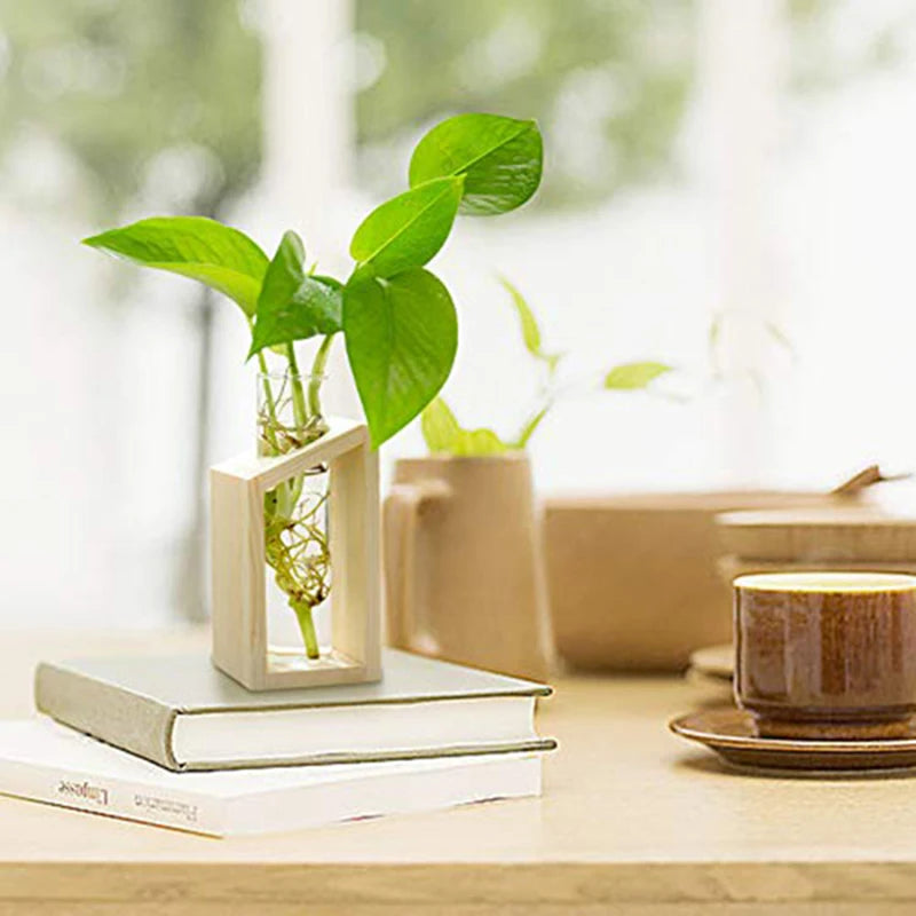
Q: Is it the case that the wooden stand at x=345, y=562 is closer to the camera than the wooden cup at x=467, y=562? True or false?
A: true
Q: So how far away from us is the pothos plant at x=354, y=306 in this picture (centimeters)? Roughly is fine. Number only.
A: 127
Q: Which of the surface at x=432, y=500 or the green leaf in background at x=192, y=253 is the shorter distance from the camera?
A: green leaf in background at x=192, y=253
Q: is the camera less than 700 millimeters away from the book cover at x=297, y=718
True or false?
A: false
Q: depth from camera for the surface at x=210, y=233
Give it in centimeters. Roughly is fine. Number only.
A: 130
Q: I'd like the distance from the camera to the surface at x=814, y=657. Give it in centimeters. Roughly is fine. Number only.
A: 129
